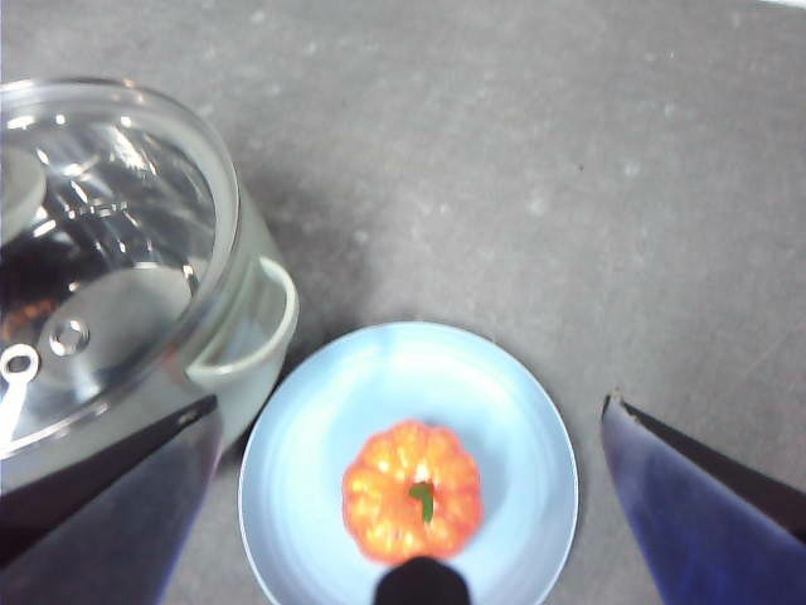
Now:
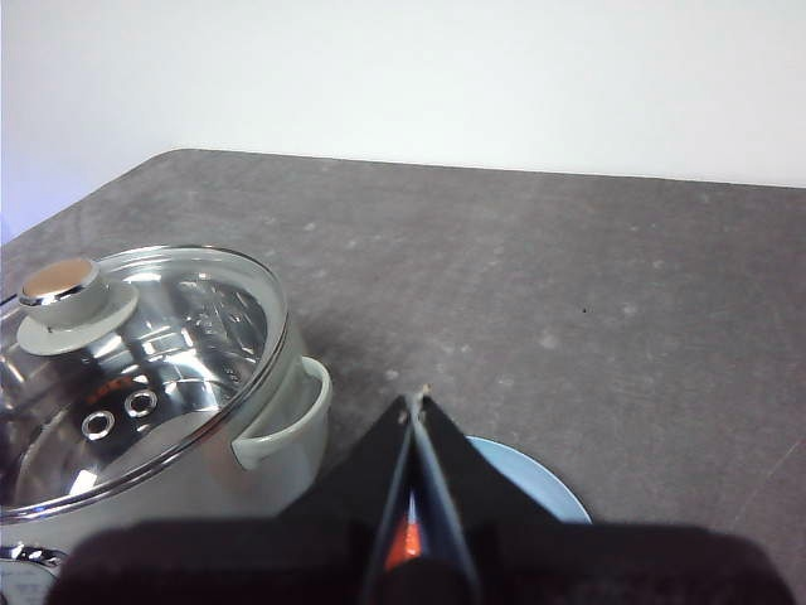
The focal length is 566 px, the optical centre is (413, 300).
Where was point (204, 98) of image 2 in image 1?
out of view
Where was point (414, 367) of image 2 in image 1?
[387, 229]
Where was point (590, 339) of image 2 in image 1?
[582, 206]
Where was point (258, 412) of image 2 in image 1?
[216, 328]
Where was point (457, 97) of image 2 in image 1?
out of view
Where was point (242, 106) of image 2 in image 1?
out of view
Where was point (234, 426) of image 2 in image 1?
[190, 349]
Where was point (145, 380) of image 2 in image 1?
[73, 244]
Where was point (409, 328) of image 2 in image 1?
[382, 176]
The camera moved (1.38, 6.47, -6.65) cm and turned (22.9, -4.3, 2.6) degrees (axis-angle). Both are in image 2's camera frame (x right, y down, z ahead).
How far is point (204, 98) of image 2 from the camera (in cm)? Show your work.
Same point in image 1: out of view, so can't triangulate
Estimated depth ≈ 94.4 cm
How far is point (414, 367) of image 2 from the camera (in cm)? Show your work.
Same point in image 1: (387, 229)
Lens distortion: small
Without the rotation = (387, 229) rotated by (-22.9, 4.3, -2.6) degrees = (432, 460)
Parallax in y = 460 − 367 = 93 px
Pixels from centre = 460 − 300 = 160 px
Depth = (focal length × move down − pixels from centre × move ahead) / parallax = (566 × 6.47 − 160 × (-6.65)) / 93 = (3662.02 − (-1064)) / 93 = 4726.02 / 93 = 50.8 cm
